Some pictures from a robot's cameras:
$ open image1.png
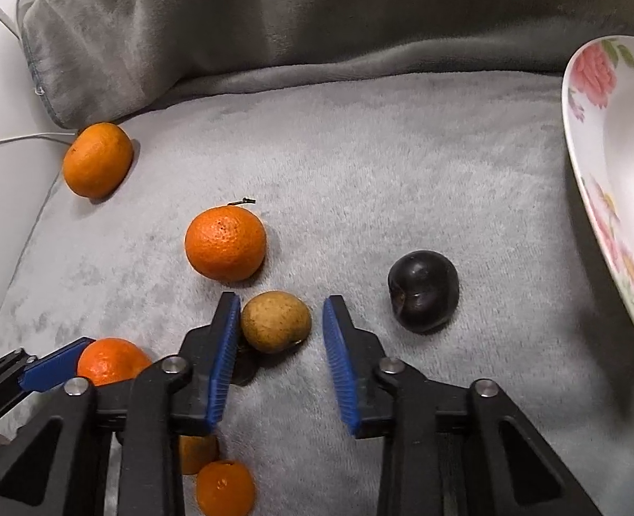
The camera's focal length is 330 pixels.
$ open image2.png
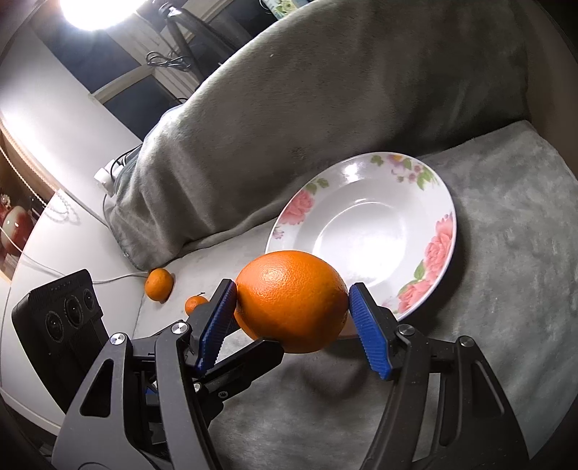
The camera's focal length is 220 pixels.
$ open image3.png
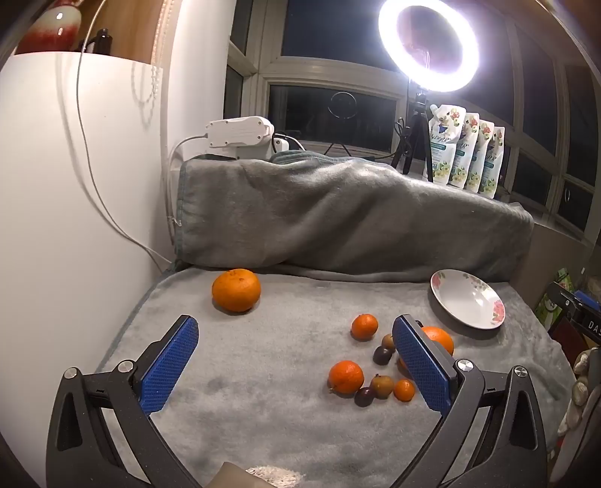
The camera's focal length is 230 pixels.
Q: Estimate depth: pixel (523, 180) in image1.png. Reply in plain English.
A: 0.118 m.
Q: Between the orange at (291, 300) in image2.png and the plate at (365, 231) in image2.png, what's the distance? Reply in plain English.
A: I get 0.122 m.
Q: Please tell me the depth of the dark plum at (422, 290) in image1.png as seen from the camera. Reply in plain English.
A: 0.101 m from the camera.
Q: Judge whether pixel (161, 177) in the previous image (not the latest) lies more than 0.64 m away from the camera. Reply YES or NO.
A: NO
